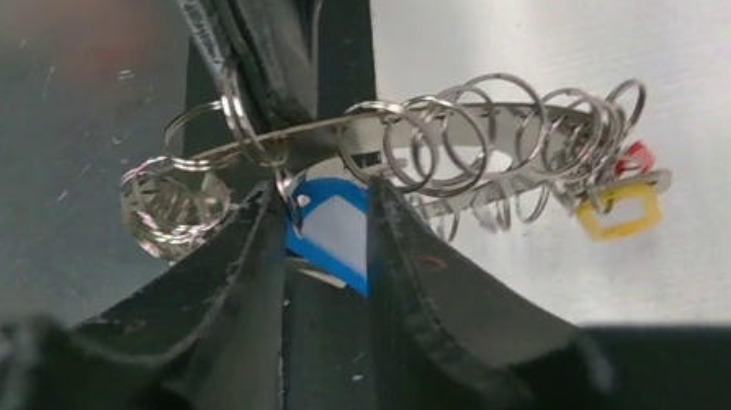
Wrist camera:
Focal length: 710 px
### With only the camera's flash lighting them and equally reflective surfaces, which should I tell someone will look brighter, the blue tag at 332,200 or the yellow tag at 592,226?
The blue tag

### From the middle of the image, which direction, right or left, should a sideways sweep go so that it reaches the border having never met the yellow tag at 592,226?
Left

### If the picture were rotated 270 degrees clockwise, would the yellow tag at 592,226 appear below or above the blue tag at 332,200?
Above

